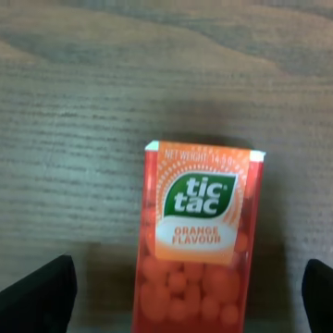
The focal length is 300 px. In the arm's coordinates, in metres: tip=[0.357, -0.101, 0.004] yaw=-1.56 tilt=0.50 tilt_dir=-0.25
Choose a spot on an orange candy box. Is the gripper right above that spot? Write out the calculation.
Orange candy box: at (196, 236)
Going straight down, the gripper lands at: (183, 278)
Offset right in the image ≈ 0.003 m
Offset up in the image ≈ 0.015 m
Image right, in the arm's axes = (cos(yaw), sin(yaw)) = (cos(-1.56), sin(-1.56)) = (0.011, -1.000)
Image up, in the arm's axes = (-sin(yaw), cos(yaw)) = (1.000, 0.011)
Move = offset right × image right + offset up × image up = 0.003 × (0.011, -1.000) + 0.015 × (1.000, 0.011) = (0.015, -0.003) m
Goal = tip + move = (0.357, -0.101) + (0.015, -0.003) = (0.372, -0.104) m
Distance to move = √(0.015² + (-0.003)²) = 0.015 m
Lined up (within 0.02 m)? 0.015 < 0.02, so yes
